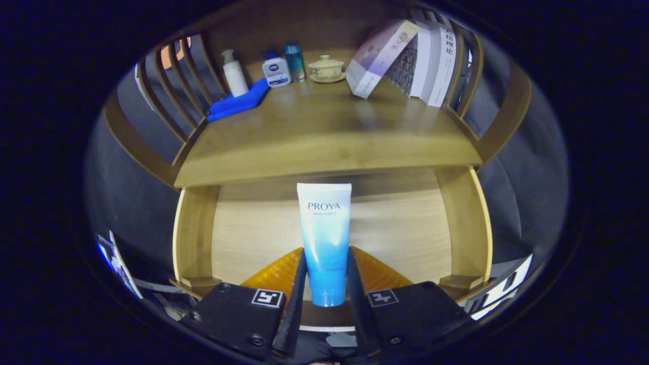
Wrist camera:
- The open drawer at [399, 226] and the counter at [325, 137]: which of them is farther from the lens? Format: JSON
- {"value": "open drawer"}
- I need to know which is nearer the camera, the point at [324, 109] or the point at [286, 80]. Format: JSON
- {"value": "point at [324, 109]"}
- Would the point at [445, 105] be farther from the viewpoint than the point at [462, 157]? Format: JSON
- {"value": true}
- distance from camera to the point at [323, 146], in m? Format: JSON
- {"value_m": 0.206}
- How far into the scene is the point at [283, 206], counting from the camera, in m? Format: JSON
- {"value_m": 0.284}
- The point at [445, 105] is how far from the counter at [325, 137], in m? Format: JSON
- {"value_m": 0.269}
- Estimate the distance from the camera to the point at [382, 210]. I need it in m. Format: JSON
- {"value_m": 0.264}
